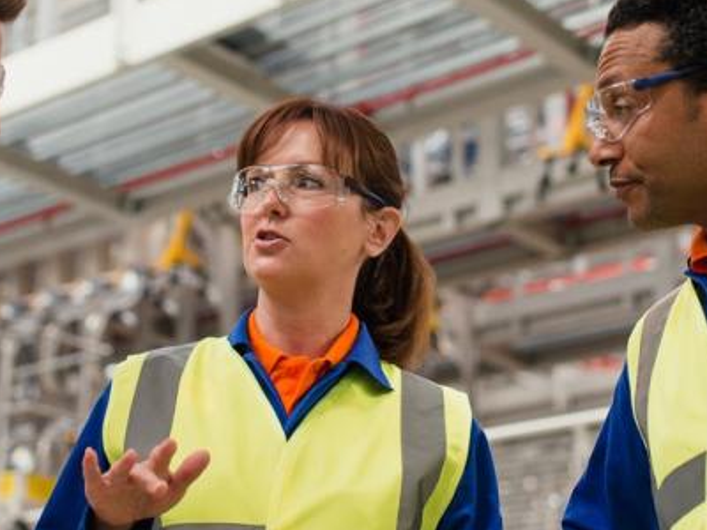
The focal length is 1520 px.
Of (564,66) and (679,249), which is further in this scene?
(679,249)

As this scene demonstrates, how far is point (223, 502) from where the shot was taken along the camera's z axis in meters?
2.60

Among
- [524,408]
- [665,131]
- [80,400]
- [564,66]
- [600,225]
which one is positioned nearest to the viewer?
[665,131]

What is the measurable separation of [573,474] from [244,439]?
3.77 meters

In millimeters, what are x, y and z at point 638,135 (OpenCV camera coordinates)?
(462, -210, 2478)

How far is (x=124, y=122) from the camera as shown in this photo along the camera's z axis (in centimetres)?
722

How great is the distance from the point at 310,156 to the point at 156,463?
93 centimetres

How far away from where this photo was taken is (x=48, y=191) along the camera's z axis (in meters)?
7.73

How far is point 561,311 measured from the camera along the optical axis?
1037cm

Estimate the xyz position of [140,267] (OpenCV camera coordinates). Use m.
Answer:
(-1.39, 0.02, 9.92)

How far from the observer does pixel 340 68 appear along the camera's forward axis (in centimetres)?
671

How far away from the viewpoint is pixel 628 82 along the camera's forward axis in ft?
8.19

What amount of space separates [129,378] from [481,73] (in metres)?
4.09

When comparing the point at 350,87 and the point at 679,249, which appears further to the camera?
the point at 679,249

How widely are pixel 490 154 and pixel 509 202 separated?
338 mm

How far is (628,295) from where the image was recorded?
9.90 metres

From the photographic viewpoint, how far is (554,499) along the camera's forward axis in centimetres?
762

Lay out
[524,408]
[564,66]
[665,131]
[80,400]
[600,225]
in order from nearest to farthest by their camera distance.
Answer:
[665,131] < [564,66] < [600,225] < [80,400] < [524,408]

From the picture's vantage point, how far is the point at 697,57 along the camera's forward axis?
2.47 metres

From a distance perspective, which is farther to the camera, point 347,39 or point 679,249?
point 679,249

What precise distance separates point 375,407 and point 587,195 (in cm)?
497

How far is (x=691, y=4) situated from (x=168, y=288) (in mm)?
7660

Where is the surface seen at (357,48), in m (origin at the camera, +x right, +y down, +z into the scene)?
(0.02, -0.94, 6.58)
